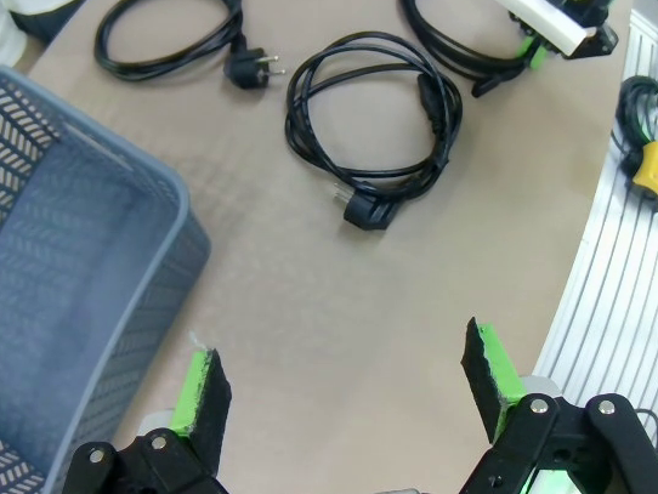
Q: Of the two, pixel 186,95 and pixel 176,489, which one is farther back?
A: pixel 186,95
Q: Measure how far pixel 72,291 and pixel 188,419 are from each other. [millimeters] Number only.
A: 314
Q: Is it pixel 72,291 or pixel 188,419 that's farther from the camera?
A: pixel 72,291
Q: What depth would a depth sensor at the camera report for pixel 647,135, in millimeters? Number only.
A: 556
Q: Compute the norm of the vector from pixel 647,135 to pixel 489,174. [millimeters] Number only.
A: 406
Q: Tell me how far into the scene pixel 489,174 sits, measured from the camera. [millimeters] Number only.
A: 391
